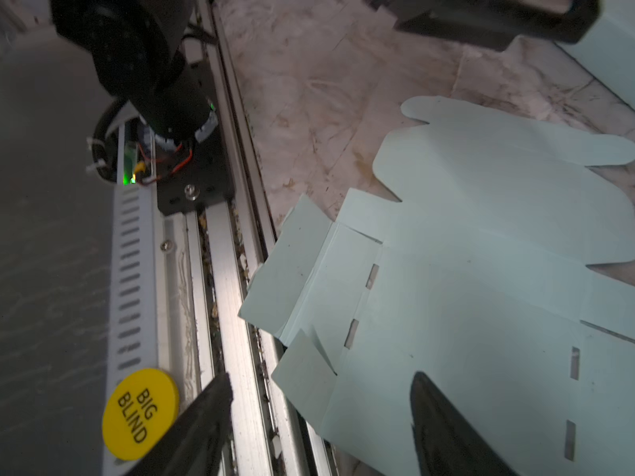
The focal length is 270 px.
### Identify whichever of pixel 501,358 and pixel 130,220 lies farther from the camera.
Pixel 130,220

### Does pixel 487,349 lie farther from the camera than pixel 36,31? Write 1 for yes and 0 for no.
0

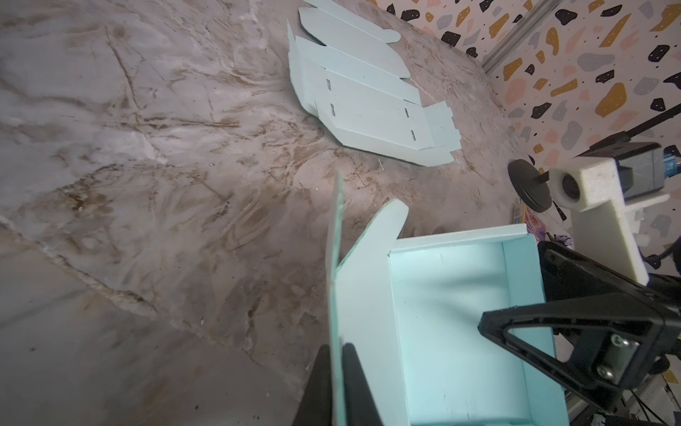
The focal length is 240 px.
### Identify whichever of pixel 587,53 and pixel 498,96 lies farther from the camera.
Pixel 498,96

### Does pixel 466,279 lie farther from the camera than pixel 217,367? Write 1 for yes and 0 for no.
1

